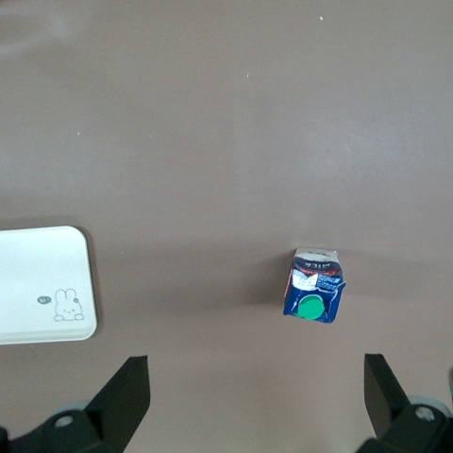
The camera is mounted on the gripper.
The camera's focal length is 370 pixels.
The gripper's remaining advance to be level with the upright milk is 299 mm.
